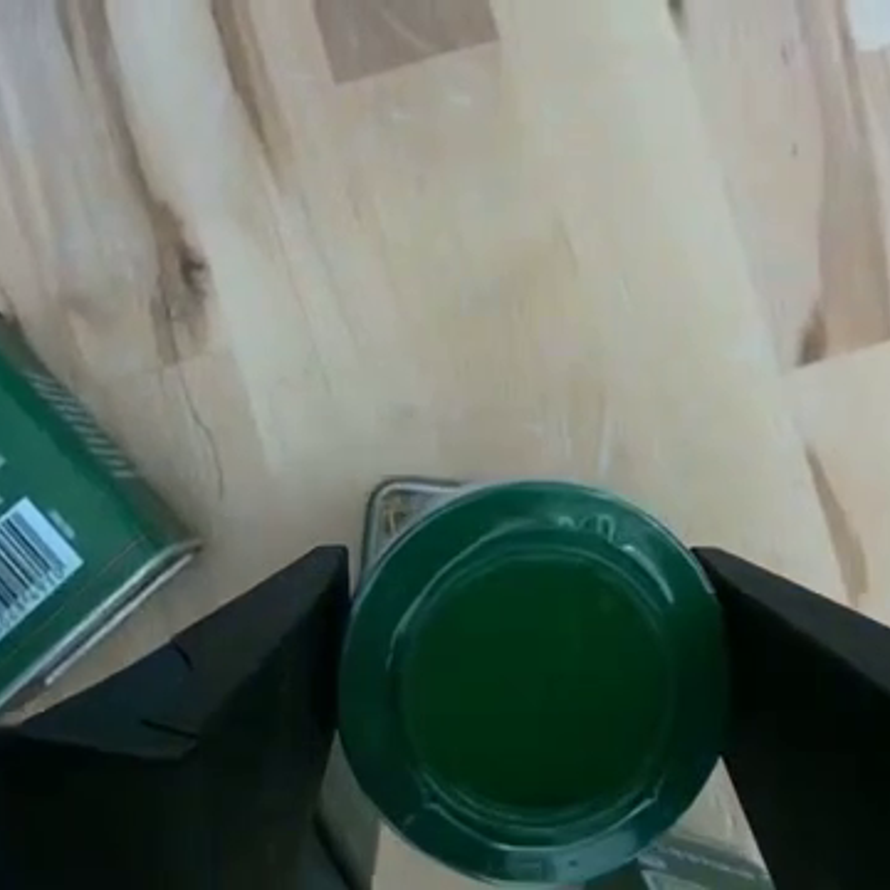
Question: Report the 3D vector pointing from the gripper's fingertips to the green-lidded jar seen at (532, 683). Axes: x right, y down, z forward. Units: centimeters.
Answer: 0.1, 0.5, -2.5

